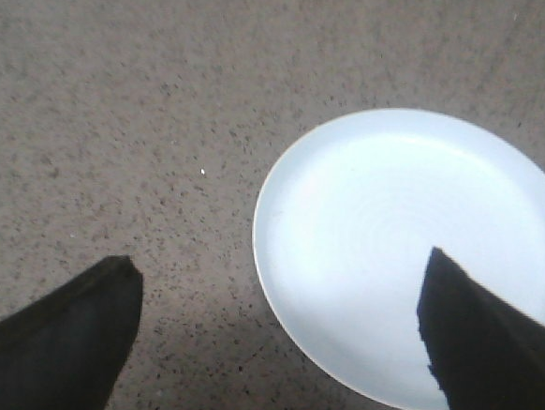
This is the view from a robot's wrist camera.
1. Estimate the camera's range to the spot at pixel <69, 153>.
30.4cm
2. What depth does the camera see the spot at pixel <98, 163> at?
30.0cm
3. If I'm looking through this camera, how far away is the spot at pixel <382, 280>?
26.0cm
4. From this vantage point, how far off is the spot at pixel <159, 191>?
28.9cm
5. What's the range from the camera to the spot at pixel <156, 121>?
31.8cm
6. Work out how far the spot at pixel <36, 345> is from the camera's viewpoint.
7.3cm
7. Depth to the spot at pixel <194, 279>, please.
26.1cm
